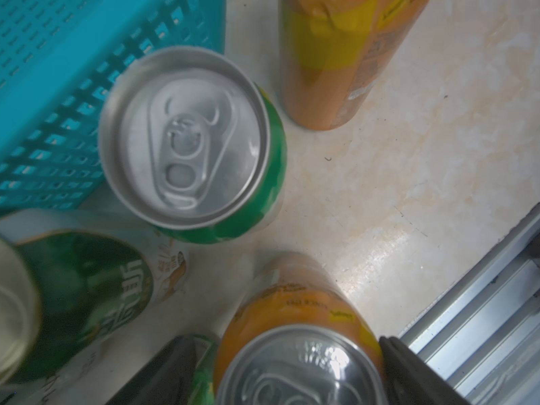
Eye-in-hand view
- In the wrist-mounted camera's frame, is an up or a down shift needed to point at the gold-topped green can at (x=79, y=280)?
- Up
- Which way is the gold-topped green can at (x=79, y=280) from the fingertips, left or right, and how far?
- Left by 0.073 metres
- How far is the gold-topped green can at (x=79, y=280) from where the picture was taken?
- Roughly 0.083 metres
